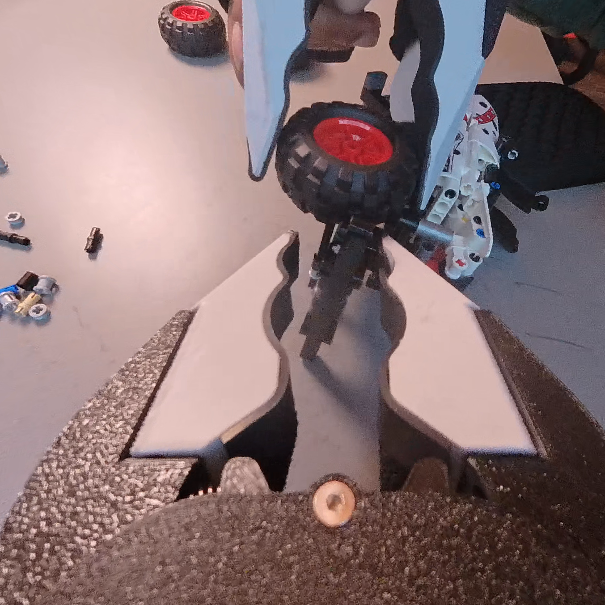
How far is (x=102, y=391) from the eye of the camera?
81 millimetres

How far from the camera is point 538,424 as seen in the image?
2.55 inches

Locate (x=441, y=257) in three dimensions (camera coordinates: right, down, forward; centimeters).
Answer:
(6.9, -2.3, 16.9)

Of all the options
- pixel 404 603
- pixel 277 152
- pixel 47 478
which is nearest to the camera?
pixel 404 603

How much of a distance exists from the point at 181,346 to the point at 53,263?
17.1 cm

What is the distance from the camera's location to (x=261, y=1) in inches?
4.48

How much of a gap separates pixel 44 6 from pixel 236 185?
29.1 centimetres

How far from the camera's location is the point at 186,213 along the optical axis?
0.238 metres

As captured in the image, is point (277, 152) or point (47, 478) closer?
point (47, 478)

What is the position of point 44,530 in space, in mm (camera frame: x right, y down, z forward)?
(-37, 33, 60)

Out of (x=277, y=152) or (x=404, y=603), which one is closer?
(x=404, y=603)

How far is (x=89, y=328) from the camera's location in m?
0.199

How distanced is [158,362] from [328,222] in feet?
0.252

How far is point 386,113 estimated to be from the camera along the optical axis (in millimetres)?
230

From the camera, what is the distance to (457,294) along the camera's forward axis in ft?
0.319

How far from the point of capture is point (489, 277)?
0.225 m

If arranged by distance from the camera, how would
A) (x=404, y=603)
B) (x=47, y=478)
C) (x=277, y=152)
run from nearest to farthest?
(x=404, y=603), (x=47, y=478), (x=277, y=152)

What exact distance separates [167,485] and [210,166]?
238 millimetres

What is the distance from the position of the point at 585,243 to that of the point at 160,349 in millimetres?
295

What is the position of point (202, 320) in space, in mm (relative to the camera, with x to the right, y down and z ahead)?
(-24, 4, 94)

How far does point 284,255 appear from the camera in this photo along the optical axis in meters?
0.117
